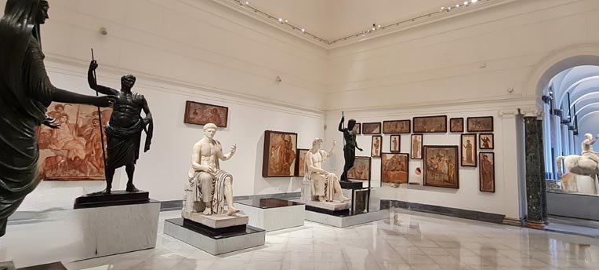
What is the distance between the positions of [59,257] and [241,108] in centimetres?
762

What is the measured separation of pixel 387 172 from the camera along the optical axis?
12.5 meters

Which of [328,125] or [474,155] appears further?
[328,125]

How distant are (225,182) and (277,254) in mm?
1712

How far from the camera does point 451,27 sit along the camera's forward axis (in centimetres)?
1122

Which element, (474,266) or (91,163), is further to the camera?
(91,163)

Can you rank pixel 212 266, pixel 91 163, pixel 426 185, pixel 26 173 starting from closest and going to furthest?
pixel 26 173 < pixel 212 266 < pixel 91 163 < pixel 426 185

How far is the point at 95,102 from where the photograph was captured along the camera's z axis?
298 cm

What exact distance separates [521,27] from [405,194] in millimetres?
6673

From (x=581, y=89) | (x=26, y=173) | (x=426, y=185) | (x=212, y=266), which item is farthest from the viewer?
(x=581, y=89)

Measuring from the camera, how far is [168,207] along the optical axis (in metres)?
10.5

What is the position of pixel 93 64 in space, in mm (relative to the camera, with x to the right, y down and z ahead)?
(-3367, -1179, 5817)

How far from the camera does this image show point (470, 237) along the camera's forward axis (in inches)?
300

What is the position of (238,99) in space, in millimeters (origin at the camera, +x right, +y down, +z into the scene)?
(-2158, -1329, 12352)

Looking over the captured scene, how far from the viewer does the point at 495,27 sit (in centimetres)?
1019

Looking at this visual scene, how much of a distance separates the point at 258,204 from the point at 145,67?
543 cm

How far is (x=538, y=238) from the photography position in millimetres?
7514

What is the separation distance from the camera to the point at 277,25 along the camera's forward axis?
526 inches

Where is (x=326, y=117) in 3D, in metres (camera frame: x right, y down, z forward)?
(1.32, -0.84, 15.39)

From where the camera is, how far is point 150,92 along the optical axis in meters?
10.3

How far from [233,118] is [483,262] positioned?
29.5ft

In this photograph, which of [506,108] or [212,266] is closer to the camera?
[212,266]

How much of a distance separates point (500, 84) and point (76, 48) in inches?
480
